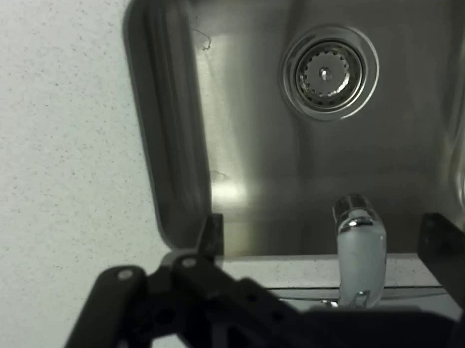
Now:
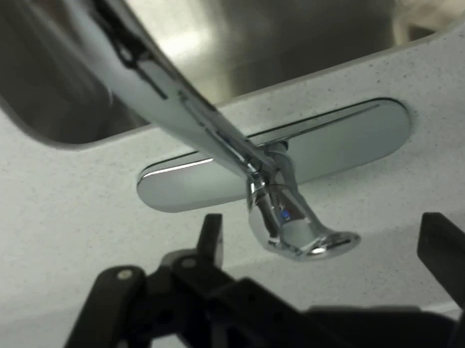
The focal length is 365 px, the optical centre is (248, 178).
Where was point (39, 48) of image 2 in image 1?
[176, 165]
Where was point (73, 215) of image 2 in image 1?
hidden
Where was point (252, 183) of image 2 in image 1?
hidden
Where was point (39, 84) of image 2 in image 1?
[170, 195]
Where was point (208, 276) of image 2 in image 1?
on the gripper
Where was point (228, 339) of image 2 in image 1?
on the gripper
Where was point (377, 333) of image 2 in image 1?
on the gripper
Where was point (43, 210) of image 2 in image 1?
hidden
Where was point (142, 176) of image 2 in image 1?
hidden
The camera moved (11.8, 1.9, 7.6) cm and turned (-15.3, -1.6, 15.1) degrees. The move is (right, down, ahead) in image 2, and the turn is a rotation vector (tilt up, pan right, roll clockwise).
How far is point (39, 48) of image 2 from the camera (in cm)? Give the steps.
Same point in image 1: (176, 165)
Lens distortion: small
Corrected for the turn = (176, 165) rotated by (15.3, 1.6, -15.1) degrees = (170, 85)
Disparity in x = 170 - 39 = 131 px
Pixels from centre = 170 - 248 = -78 px
Depth = (focal length × move right - pixels from centre × move ahead) / disparity = (365 × 11.8 - (-78) × 7.6) / 131 = (4307 - (-592.8)) / 131 = 4899.8 / 131 = 37.4 cm
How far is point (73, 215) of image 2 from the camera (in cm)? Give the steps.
Same point in image 1: hidden, so can't triangulate
Estimated depth ≈ 37.5 cm
